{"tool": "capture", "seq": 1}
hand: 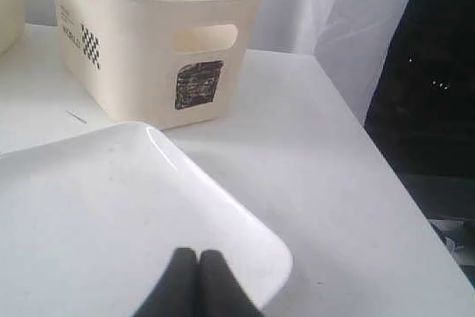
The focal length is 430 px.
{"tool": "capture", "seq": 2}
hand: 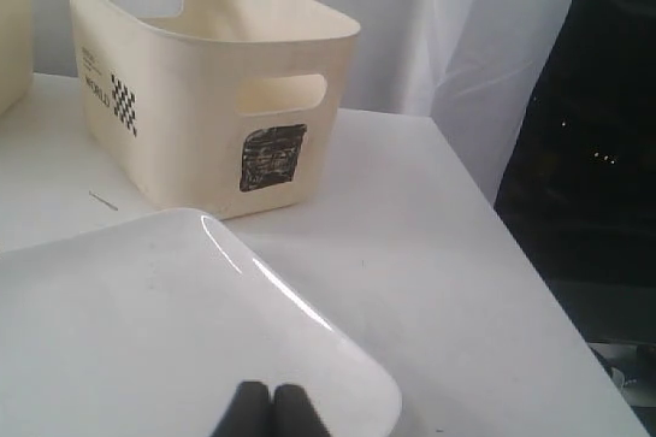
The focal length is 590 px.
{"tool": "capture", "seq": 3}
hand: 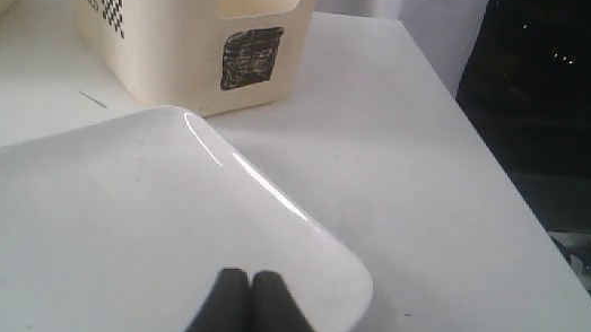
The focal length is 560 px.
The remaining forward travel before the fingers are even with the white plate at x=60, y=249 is 8 inches.
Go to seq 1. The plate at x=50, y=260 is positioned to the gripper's left.
